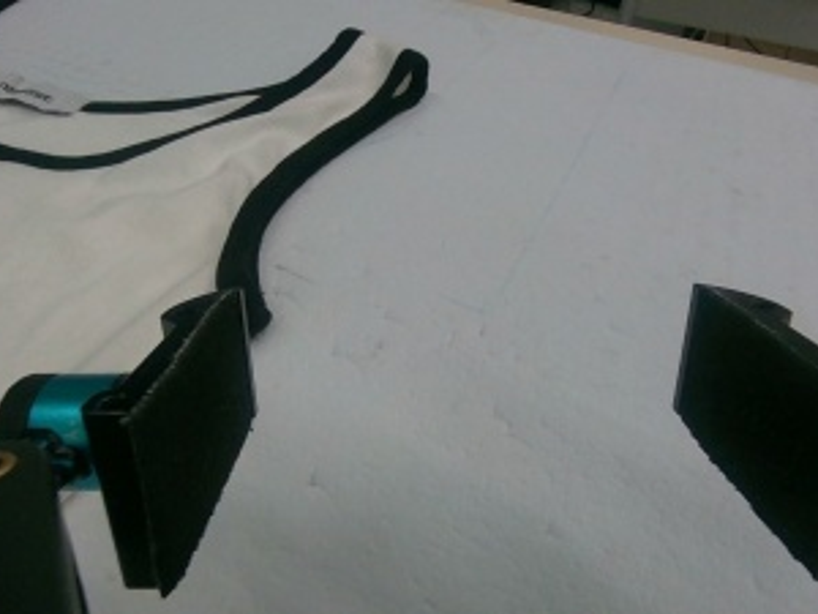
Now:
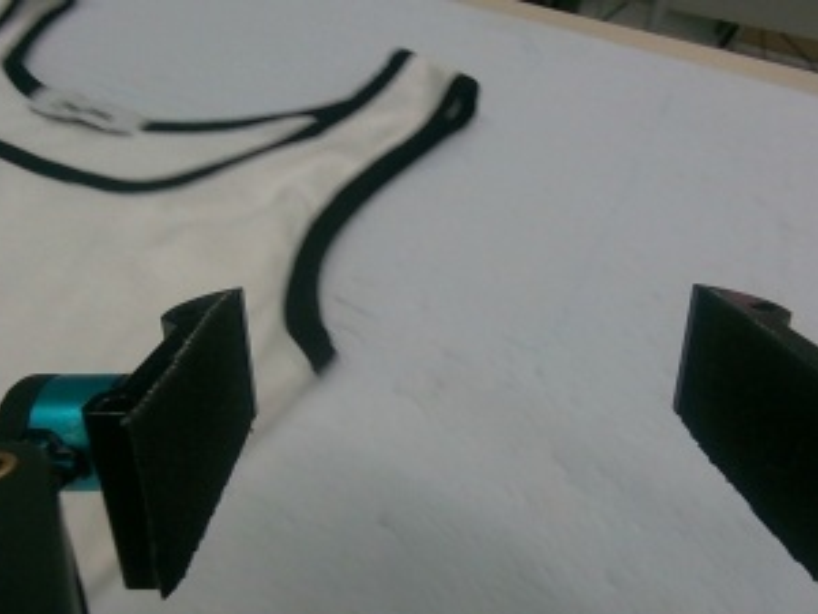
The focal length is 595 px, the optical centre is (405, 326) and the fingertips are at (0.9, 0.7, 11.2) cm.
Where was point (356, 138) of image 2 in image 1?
[302, 114]
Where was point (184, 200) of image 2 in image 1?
[122, 175]
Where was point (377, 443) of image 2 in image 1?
[312, 403]
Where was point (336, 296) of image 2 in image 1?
[276, 262]
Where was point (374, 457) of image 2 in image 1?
[309, 417]
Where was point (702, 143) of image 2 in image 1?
[654, 117]
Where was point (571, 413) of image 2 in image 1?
[515, 370]
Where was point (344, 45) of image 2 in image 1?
[295, 28]
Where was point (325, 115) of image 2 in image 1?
[271, 93]
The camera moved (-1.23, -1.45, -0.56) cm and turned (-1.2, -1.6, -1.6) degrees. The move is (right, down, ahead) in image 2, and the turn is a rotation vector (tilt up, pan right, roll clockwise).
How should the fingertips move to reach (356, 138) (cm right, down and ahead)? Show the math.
Same point in image 1: (302, 114)
Lens distortion: small
Without the rotation = (302, 114) rotated by (1.2, 1.6, 1.6) degrees = (324, 98)
Parallax in y = 98 - 138 = -40 px
Pixels from centre = 98 - 326 = -228 px
Depth = (focal length * move down - pixels from centre * move ahead) / parallax = (595 * (-1.45) - (-228) * (-0.56)) / (-40) = (-862.75 - 127.68) / (-40) = -990.43 / (-40) = 24.8 cm
Right of the camera = (x - centre x) * depth / focal length = (356 - 405) * 24.8 / 595 = -2.0 cm
Down from the camera = (y - centre y) * depth / focal length = (138 - 326) * 24.8 / 595 = -7.8 cm
Offset = (right, down, depth) - fingertips = (-2.0, -7.8, 24.8) - (0.9, 0.7, 11.2) = (-2.9, -8.5, 13.6) cm
Would closing now pinch that exact spot? no
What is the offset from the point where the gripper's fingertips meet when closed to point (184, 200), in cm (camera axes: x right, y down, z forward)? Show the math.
Same point in image 1: (122, 175)
Lens distortion: small
Without the rotation = (122, 175) rotated by (1.2, 1.6, 1.6) degrees = (145, 156)
Parallax in y = 156 - 200 = -44 px
Pixels from centre = 156 - 326 = -170 px
Depth = (focal length * move down - pixels from centre * move ahead) / parallax = (595 * (-1.45) - (-170) * (-0.56)) / (-44) = (-862.75 - 95.2) / (-44) = -957.95 / (-44) = 21.8 cm
Right of the camera = (x - centre x) * depth / focal length = (184 - 405) * 21.8 / 595 = -8.1 cm
Down from the camera = (y - centre y) * depth / focal length = (200 - 326) * 21.8 / 595 = -4.6 cm
Offset = (right, down, depth) - fingertips = (-8.1, -4.6, 21.8) - (0.9, 0.7, 11.2) = (-9.0, -5.3, 10.6) cm
Would closing now pinch that exact spot? no
